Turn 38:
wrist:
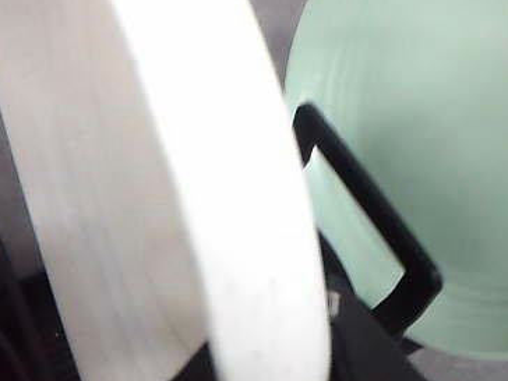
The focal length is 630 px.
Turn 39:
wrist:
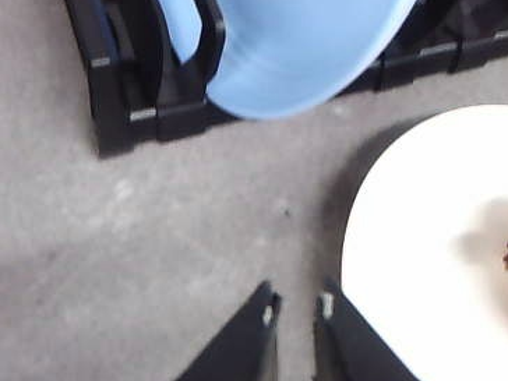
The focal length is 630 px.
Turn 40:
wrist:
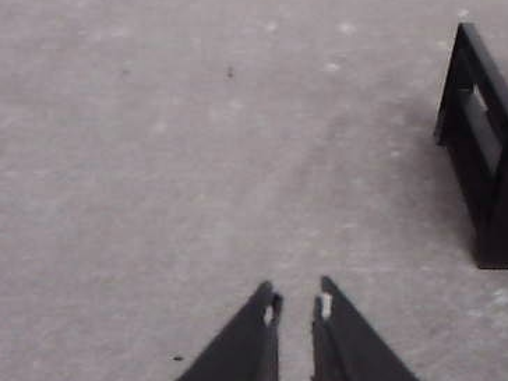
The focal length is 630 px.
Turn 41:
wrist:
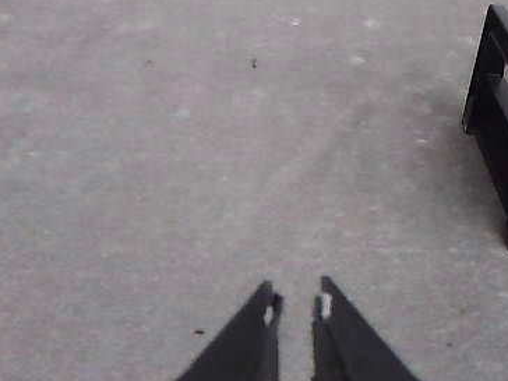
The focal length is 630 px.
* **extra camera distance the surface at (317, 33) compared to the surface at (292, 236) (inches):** 7.8
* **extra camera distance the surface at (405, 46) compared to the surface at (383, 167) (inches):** 5.2
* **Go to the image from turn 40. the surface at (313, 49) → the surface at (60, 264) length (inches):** 10.8
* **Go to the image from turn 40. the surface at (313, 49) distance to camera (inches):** 19.7
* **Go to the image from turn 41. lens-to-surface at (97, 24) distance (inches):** 20.5
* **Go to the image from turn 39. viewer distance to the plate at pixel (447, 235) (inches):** 12.8
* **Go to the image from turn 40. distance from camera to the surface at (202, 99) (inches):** 17.2
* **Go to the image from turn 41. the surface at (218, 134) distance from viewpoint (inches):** 15.2
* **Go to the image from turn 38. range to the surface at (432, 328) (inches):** 11.2
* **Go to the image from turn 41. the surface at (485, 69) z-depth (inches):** 14.3
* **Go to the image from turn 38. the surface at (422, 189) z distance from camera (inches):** 11.6
